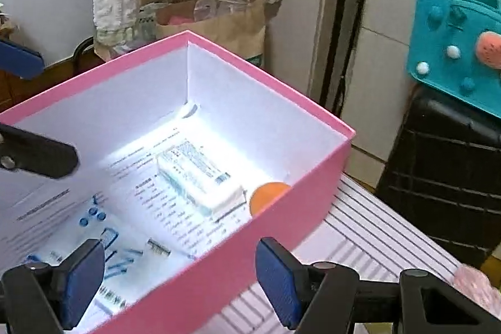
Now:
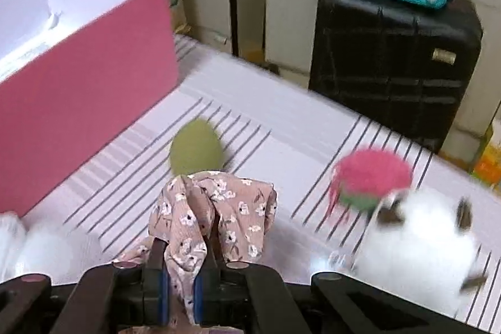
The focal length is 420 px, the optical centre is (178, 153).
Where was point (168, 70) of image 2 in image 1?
[324, 209]
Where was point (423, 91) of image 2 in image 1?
[489, 203]
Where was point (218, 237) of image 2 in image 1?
out of view
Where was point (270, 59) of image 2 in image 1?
hidden
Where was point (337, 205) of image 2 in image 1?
out of view
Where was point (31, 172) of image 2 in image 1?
[198, 311]
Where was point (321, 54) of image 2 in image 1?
[403, 152]
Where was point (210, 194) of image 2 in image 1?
out of view
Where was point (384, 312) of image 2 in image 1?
on the gripper
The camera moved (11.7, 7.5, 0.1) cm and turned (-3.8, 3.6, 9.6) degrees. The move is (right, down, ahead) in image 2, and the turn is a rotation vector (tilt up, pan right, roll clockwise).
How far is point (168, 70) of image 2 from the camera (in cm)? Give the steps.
Same point in image 1: (324, 209)
Lens distortion: too large to triangulate
Depth by eye ≈ 35.0 cm
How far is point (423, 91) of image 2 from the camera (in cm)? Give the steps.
Same point in image 1: (489, 203)
Lens distortion: too large to triangulate
Depth by eye ≈ 72.8 cm
